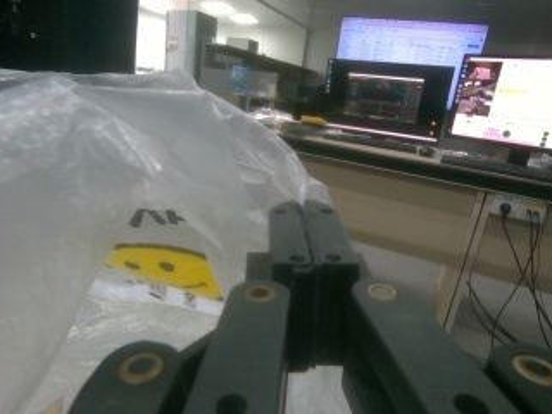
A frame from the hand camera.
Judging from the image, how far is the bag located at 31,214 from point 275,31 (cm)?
535.6 cm.
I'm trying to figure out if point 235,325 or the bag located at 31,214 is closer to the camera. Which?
Point 235,325.
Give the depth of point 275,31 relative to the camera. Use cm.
496.1 cm.
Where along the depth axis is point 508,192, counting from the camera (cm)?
133.1 cm.
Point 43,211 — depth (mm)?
137 mm.
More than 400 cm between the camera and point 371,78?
Nope.
